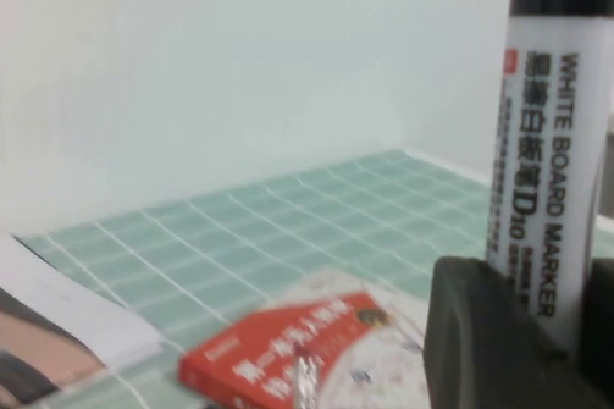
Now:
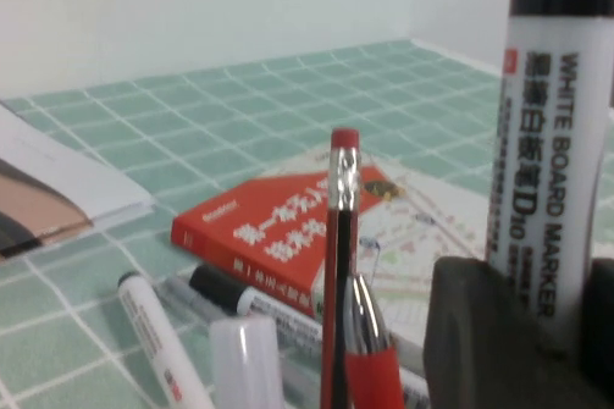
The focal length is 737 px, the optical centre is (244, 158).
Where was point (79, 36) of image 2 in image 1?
[92, 174]
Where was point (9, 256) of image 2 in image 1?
[29, 404]
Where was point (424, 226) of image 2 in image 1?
[411, 355]
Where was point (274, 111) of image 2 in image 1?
[273, 235]
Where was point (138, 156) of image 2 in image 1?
[147, 291]
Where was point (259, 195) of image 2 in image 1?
[258, 329]
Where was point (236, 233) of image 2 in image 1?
[237, 371]
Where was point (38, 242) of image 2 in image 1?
[56, 388]
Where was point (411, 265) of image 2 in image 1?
[400, 397]
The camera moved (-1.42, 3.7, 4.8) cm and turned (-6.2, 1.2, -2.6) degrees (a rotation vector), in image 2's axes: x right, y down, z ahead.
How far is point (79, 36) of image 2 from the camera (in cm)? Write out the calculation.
In image 1: (92, 174)
Lens distortion: small
Corrected for the turn = (92, 174) rotated by (6.2, -1.2, 2.6) degrees = (76, 87)
Parallax in y = 87 - 36 = 51 px
Pixels from centre = 87 - 158 = -71 px
Depth = (focal length * move down - pixels from centre * move ahead) / parallax = (737 * 3.7 - (-71) * 4.8) / 51 = (2726.9 - (-340.8)) / 51 = 3067.7 / 51 = 60.2 cm
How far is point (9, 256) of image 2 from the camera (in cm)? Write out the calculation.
In image 1: (29, 404)
Lens distortion: small
Corrected for the turn = (29, 404) rotated by (6.2, -1.2, 2.6) degrees = (10, 309)
Parallax in y = 309 - 256 = 53 px
Pixels from centre = 309 - 158 = 151 px
Depth = (focal length * move down - pixels from centre * move ahead) / parallax = (737 * 3.7 - 151 * 4.8) / 53 = (2726.9 - 724.8) / 53 = 2002.1 / 53 = 37.8 cm
